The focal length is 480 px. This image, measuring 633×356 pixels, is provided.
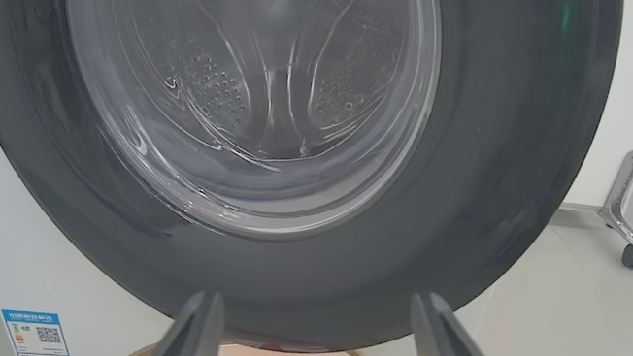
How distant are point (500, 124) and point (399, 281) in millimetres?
131

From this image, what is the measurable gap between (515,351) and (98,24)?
732 mm

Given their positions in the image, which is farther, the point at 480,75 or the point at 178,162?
the point at 178,162

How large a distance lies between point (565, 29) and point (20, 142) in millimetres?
432

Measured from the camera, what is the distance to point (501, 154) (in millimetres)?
291

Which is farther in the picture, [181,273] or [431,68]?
[181,273]

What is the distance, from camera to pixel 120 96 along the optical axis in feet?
1.490

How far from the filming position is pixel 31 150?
43.6cm

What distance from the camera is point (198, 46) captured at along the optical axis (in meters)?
0.474

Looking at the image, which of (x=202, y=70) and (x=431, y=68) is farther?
(x=202, y=70)

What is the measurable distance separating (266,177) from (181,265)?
122 millimetres

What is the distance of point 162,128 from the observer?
46.7cm

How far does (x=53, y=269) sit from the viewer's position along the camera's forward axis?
1.718 ft

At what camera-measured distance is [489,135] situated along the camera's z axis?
0.963 ft

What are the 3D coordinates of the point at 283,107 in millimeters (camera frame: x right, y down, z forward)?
(-31, -68, 489)

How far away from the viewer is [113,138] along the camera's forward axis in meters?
0.455

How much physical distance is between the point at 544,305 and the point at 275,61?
70.0 cm

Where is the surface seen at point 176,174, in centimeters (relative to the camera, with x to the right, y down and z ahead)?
(-13.7, -0.3, 47.8)

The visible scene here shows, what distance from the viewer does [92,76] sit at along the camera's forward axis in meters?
0.443

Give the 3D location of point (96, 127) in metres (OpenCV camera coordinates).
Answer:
(-0.198, -0.045, 0.445)

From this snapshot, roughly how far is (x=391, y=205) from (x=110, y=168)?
26.9 cm
